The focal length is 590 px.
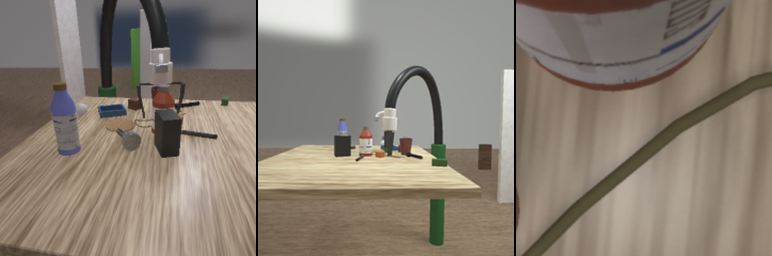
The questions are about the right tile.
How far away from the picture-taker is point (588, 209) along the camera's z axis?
160 mm

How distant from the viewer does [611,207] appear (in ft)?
0.525

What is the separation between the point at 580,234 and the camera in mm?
159

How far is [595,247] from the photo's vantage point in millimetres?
159

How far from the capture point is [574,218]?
15.6 cm

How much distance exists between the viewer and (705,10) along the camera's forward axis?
10.0 centimetres

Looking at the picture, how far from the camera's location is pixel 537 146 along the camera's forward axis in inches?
6.32

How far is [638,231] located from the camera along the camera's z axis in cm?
16.0

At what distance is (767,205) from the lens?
161 mm
